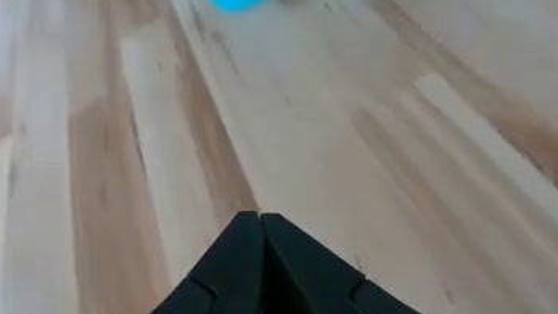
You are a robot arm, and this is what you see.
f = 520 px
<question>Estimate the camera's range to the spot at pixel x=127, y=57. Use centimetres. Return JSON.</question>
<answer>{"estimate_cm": 33.5}</answer>
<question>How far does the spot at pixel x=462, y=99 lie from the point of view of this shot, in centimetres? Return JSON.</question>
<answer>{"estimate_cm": 21.2}</answer>
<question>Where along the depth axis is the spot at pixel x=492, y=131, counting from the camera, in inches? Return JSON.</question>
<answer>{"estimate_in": 7.8}</answer>
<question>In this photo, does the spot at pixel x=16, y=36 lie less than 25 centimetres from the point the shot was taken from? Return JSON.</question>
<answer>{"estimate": false}</answer>
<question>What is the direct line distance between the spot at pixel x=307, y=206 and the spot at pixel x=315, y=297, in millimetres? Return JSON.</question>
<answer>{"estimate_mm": 137}</answer>
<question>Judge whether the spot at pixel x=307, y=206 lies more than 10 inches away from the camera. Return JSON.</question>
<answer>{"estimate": false}</answer>
